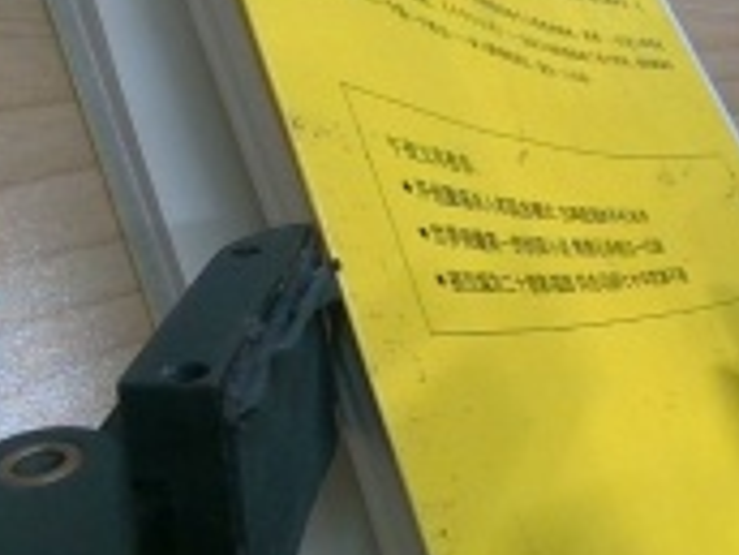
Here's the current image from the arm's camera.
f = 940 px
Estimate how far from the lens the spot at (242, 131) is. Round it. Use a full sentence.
The estimated depth of the spot at (242, 131) from the camera is 13 centimetres.
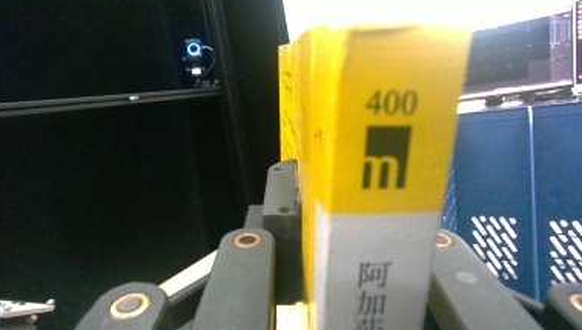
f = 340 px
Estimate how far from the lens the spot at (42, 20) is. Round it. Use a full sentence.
The estimated depth of the spot at (42, 20) from the camera is 117 centimetres.
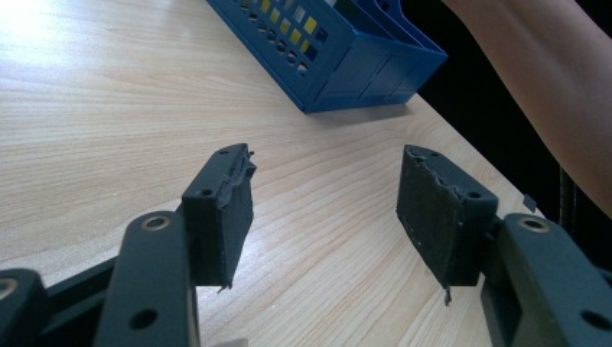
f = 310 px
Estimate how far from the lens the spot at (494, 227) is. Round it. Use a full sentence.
The estimated depth of the spot at (494, 227) from the camera is 8 centimetres.
